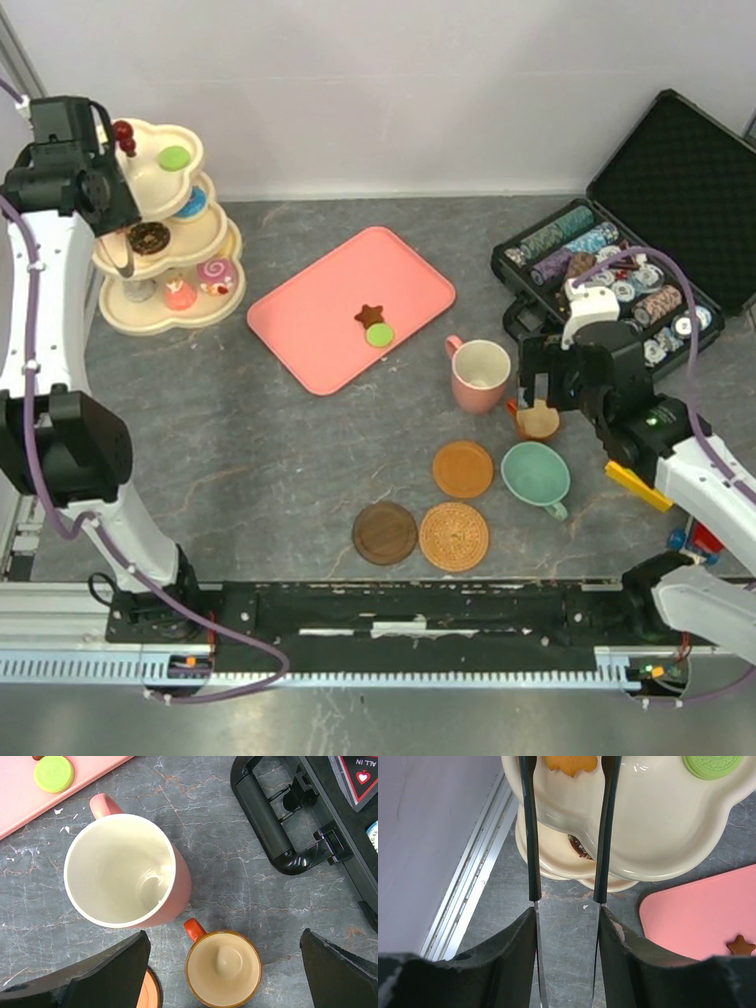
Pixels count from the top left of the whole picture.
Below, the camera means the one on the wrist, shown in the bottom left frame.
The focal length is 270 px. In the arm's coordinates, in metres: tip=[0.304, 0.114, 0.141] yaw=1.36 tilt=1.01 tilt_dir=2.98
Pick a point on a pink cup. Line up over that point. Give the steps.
Pink cup: pixel (124, 872)
Where the gripper would land: (232, 938)
Offset right in the image ≈ -0.101 m
Offset up in the image ≈ 0.061 m
Image right, in the arm's axes = (cos(yaw), sin(yaw)) = (cos(1.36), sin(1.36)) = (0.209, 0.978)
Image up, in the arm's axes = (-sin(yaw), cos(yaw)) = (-0.978, 0.209)
Move = offset right × image right + offset up × image up = -0.101 × (0.209, 0.978) + 0.061 × (-0.978, 0.209) = (-0.081, -0.086) m
New position = tip + move = (0.304, 0.114) + (-0.081, -0.086) = (0.223, 0.028) m
Length of the move = √((-0.081)² + (-0.086)²) = 0.118 m
Lined up before moving (within 0.02 m)? 0.118 ≥ 0.02, so no
